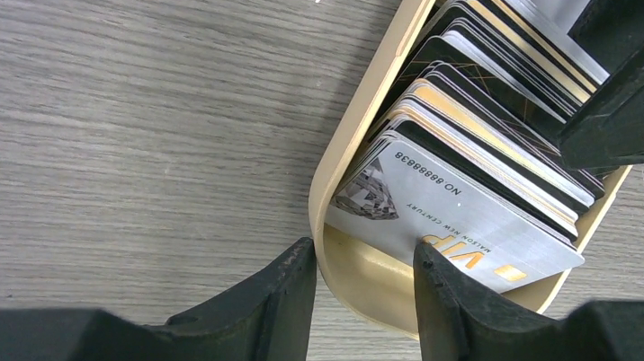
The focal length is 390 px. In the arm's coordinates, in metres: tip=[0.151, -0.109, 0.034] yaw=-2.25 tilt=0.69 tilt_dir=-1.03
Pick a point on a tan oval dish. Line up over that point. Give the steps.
Tan oval dish: at (368, 278)
Spot straight below the gripper: (359, 245)
Offset right in the picture ≈ 0.002 m
Offset up in the picture ≈ -0.012 m
Picture right, in the arm's axes = (cos(yaw), sin(yaw)) = (cos(-2.25), sin(-2.25)) = (-0.628, -0.778)
Picture up, in the arm's axes = (-sin(yaw), cos(yaw)) = (0.778, -0.628)
Move = offset right × picture right + offset up × picture up = 0.002 × (-0.628, -0.778) + (-0.012) × (0.778, -0.628) = (-0.011, 0.006) m
Goal = tip + move = (0.151, -0.109) + (-0.011, 0.006) = (0.140, -0.103) m
Length of the move = √((-0.011)² + 0.006²) = 0.013 m
Lined up already (within 0.02 m)? 0.013 < 0.02, so yes
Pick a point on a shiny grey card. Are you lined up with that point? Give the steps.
Shiny grey card: at (407, 201)
Spot straight below the gripper: (359, 245)
Offset right in the picture ≈ 0.012 m
Offset up in the picture ≈ 0.022 m
Picture right, in the arm's axes = (cos(yaw), sin(yaw)) = (cos(-2.25), sin(-2.25)) = (-0.628, -0.778)
Picture up, in the arm's axes = (-sin(yaw), cos(yaw)) = (0.778, -0.628)
Move = offset right × picture right + offset up × picture up = 0.012 × (-0.628, -0.778) + 0.022 × (0.778, -0.628) = (0.010, -0.023) m
Goal = tip + move = (0.151, -0.109) + (0.010, -0.023) = (0.161, -0.132) m
Length of the move = √(0.010² + (-0.023)²) = 0.025 m
Lined up (within 0.02 m)? 0.025 ≥ 0.02, so no
